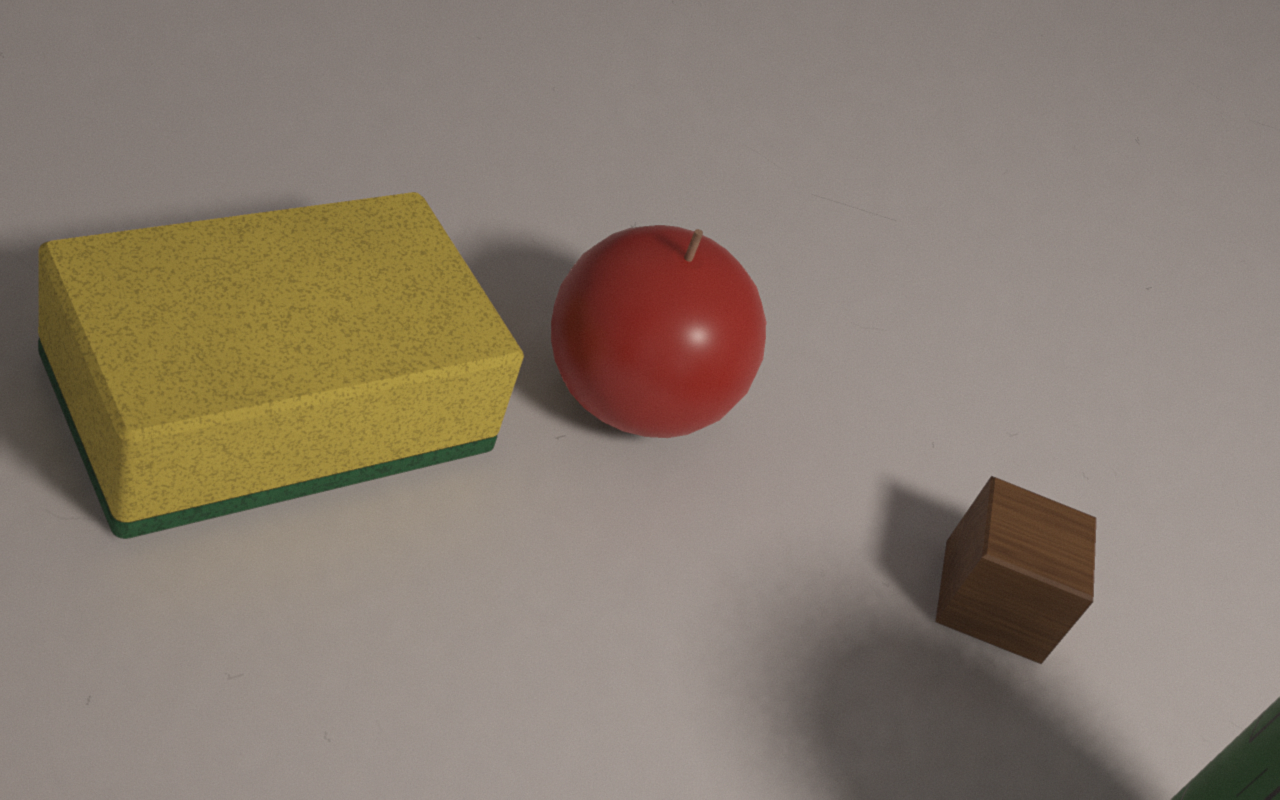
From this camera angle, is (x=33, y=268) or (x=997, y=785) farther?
(x=33, y=268)

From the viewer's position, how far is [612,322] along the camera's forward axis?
0.424 metres

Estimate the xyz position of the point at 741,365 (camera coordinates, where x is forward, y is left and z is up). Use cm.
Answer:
(43.4, -2.9, 1.0)

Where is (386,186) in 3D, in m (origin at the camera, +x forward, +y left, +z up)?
(0.510, 0.086, 0.072)

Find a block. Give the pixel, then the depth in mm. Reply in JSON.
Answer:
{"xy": [1018, 570], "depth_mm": 422}

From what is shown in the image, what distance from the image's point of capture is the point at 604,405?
0.435 meters

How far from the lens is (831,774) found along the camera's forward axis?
0.398 metres

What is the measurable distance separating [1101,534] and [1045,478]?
1.02 inches

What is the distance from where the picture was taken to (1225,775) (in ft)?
1.083

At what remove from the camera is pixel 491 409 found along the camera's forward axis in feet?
1.391

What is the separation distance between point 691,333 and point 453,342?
6.6cm

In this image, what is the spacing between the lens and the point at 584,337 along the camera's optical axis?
1.407 ft

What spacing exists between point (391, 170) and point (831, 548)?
7.81 inches

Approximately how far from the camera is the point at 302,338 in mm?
394

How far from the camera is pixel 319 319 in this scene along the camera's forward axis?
0.401 meters

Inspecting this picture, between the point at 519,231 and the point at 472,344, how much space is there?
0.365 feet

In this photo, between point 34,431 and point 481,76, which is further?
point 481,76

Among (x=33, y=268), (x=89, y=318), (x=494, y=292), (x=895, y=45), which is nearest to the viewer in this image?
(x=89, y=318)
